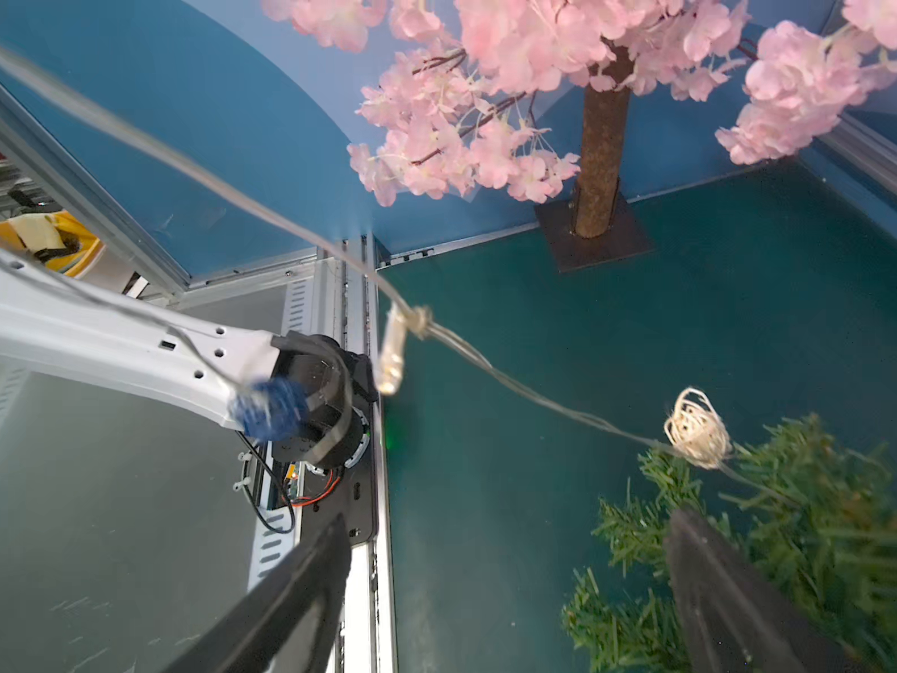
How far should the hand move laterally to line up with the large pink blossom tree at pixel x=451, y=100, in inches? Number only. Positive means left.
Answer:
1.9
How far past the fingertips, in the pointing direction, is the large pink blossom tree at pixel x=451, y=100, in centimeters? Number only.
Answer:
33.6
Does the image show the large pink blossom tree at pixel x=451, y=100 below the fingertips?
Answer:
no
